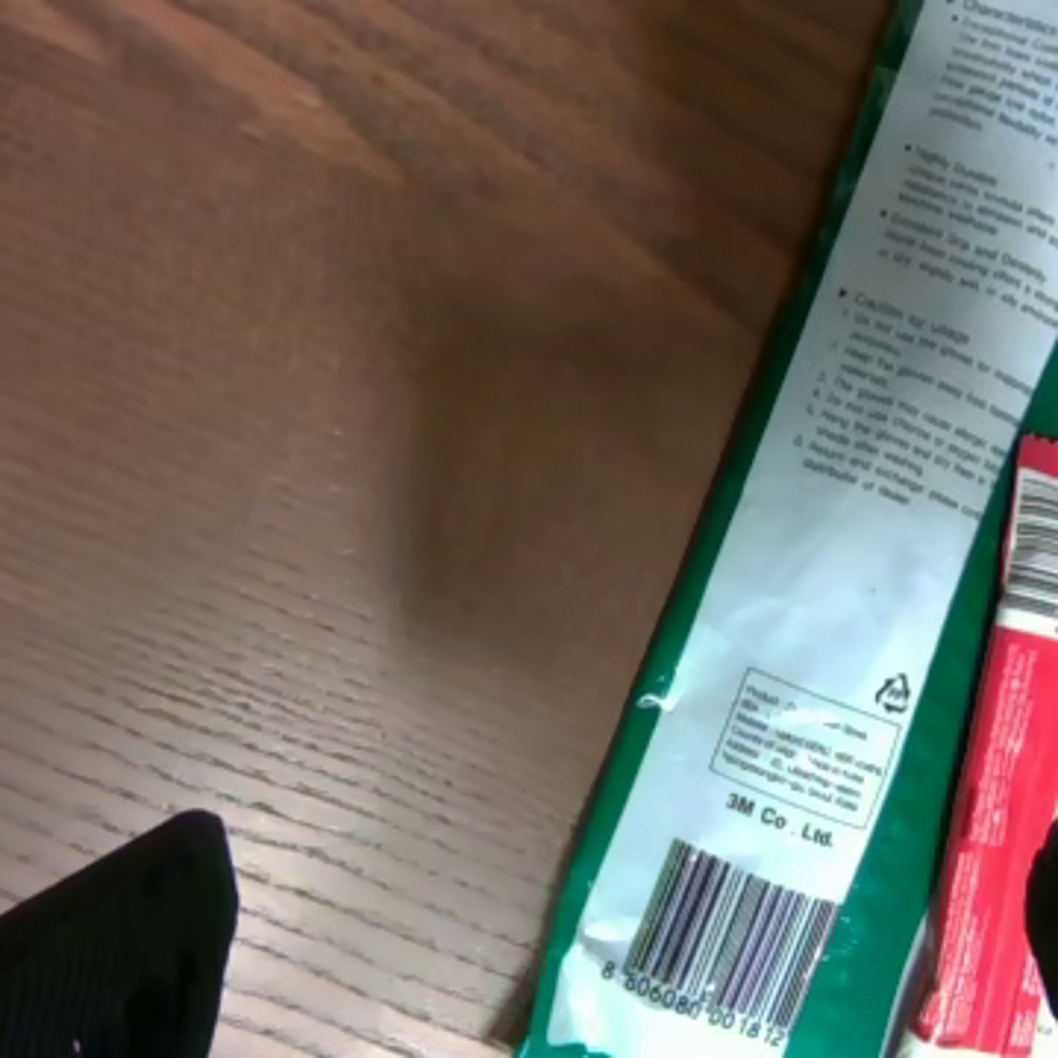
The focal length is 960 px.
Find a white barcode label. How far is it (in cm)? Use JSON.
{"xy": [1050, 501], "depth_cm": 19.5}
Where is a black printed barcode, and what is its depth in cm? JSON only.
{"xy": [730, 936], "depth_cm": 19.1}
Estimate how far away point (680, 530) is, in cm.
20.2
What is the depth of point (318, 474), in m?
0.19
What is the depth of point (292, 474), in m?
0.19
